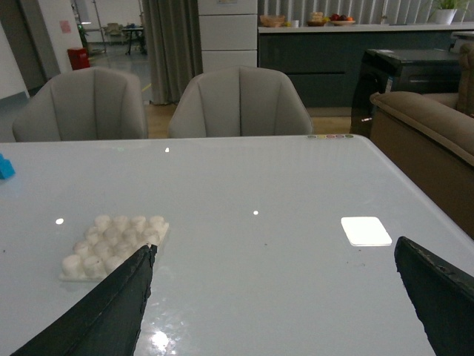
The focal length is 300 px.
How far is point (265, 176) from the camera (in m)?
0.690
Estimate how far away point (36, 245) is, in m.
0.495
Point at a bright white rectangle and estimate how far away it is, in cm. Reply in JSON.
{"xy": [364, 230], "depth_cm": 51.5}
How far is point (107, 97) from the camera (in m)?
0.966
